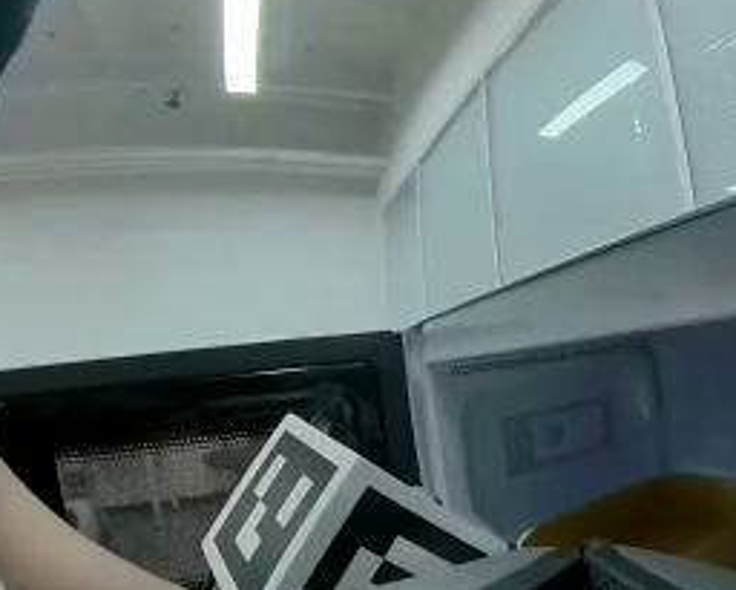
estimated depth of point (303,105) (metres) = 4.03
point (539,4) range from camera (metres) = 1.54
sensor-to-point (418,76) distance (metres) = 3.09
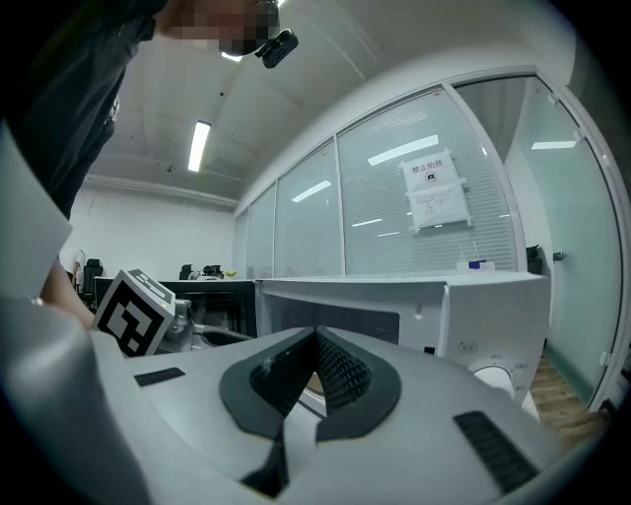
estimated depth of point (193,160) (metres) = 1.86
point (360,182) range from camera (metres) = 1.06
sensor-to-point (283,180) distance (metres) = 1.91
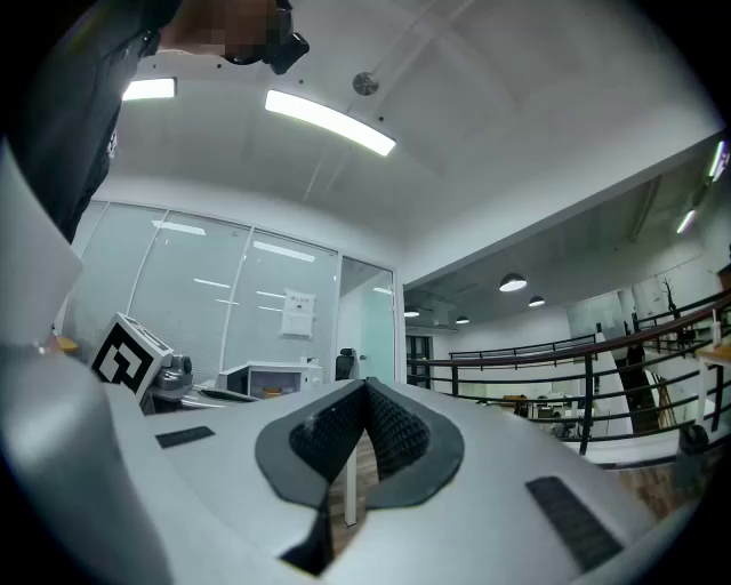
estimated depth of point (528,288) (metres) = 4.30
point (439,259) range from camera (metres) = 2.12
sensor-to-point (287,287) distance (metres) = 1.75
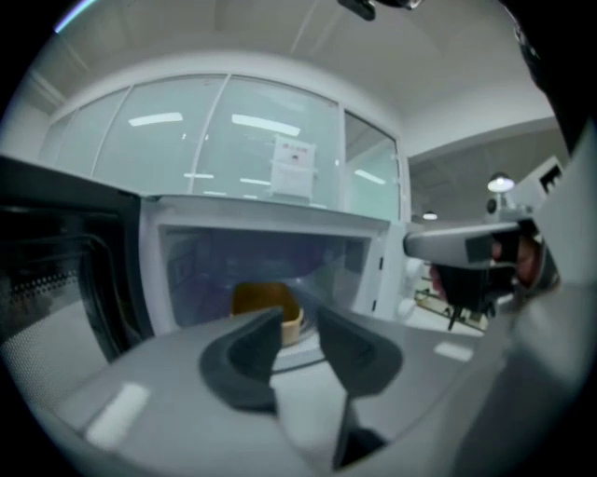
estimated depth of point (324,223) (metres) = 0.17
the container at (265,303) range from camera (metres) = 0.31
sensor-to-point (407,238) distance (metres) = 0.11
